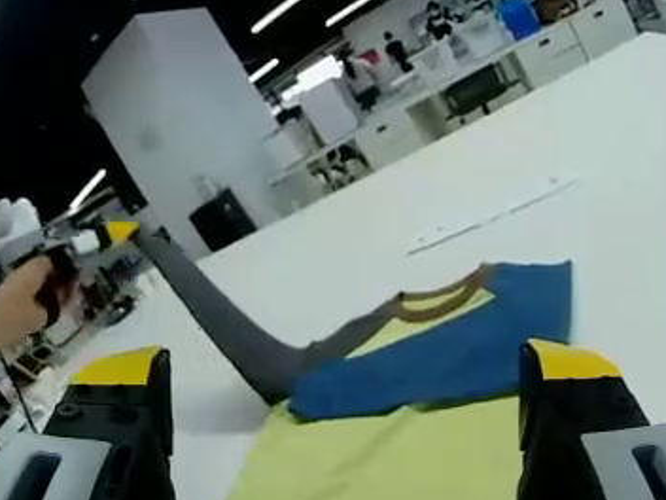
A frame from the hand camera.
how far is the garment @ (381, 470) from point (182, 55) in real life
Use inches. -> 135.6 in.
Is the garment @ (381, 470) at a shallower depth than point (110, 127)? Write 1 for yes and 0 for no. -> 1
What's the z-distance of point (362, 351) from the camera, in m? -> 0.476 m.
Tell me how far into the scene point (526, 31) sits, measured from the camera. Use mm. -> 1971 mm.
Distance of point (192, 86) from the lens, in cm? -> 293.8 cm.
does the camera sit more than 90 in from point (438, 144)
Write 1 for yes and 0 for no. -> 0
